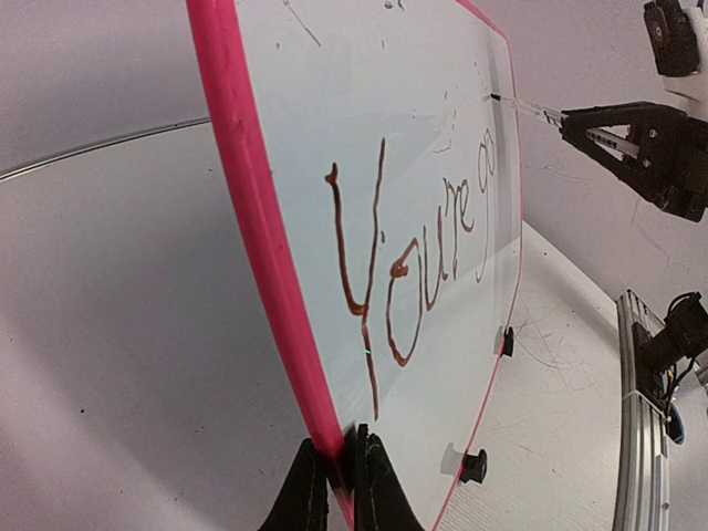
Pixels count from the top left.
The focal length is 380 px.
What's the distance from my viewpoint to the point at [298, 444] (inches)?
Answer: 9.6 inches.
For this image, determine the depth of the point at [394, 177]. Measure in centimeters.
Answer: 10.0 centimeters.
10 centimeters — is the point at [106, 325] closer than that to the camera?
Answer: No.
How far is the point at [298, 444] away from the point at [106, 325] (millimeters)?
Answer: 167 millimeters.
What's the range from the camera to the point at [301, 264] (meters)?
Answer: 0.067 meters.
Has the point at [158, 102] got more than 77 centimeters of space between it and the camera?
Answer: No.
